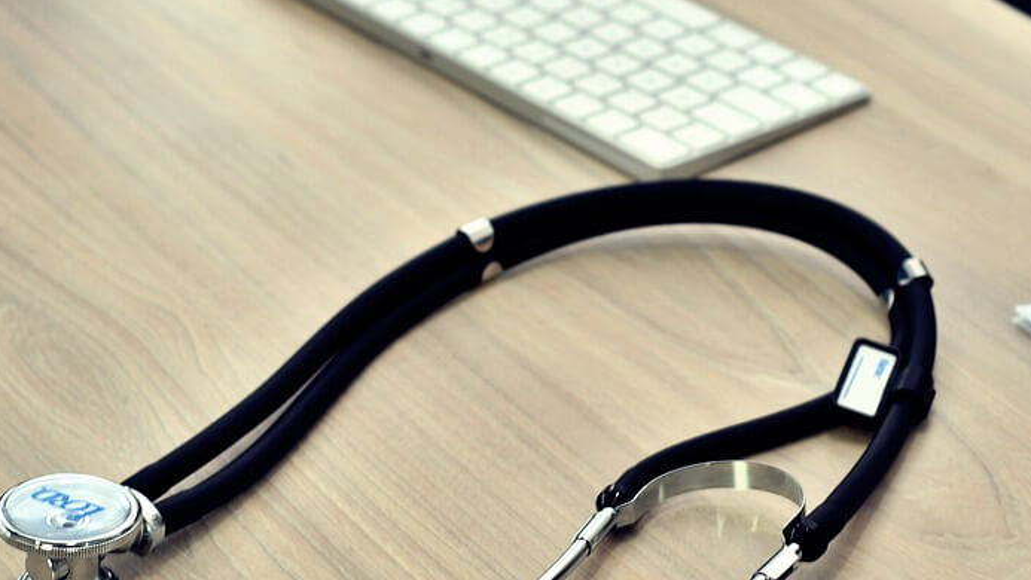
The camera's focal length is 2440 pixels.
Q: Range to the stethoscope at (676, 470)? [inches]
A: 31.3
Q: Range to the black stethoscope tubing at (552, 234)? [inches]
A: 35.9
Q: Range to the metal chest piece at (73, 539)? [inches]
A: 28.5
